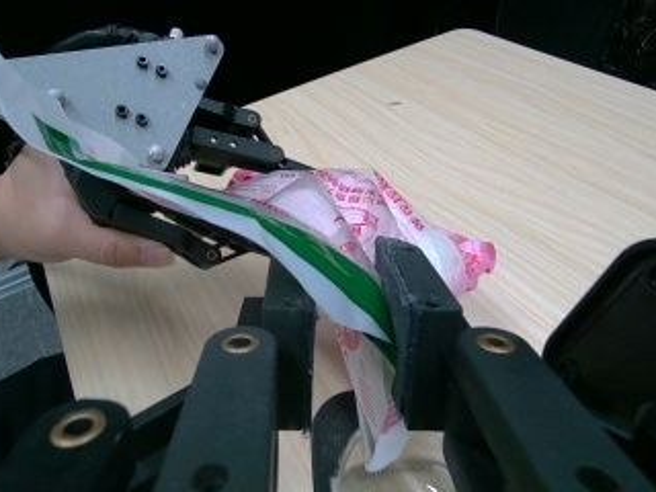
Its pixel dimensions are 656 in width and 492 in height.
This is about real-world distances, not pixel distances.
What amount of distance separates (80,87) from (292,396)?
0.126m

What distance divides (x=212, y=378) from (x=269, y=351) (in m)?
0.010

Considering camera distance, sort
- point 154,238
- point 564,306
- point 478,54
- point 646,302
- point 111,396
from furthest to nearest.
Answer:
point 478,54, point 564,306, point 111,396, point 154,238, point 646,302

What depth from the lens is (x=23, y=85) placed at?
13.4 cm

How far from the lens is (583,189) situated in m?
0.375

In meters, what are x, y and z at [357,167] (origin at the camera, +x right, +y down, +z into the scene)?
(0.027, -0.073, 0.416)

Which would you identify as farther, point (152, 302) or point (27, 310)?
point (27, 310)

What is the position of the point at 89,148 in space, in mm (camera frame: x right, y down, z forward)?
(-80, -33, 145)

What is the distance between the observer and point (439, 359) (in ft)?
0.269

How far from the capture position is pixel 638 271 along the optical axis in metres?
0.128

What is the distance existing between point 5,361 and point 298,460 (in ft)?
3.622

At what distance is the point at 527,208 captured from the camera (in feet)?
1.192

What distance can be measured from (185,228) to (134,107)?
75mm

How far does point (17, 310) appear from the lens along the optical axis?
1.125 metres

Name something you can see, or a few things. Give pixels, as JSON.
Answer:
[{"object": "green-and-white plastic strip", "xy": [322, 263]}]

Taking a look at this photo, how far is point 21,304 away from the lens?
1.138 m

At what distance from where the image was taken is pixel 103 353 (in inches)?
11.36

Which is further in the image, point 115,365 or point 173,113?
point 115,365
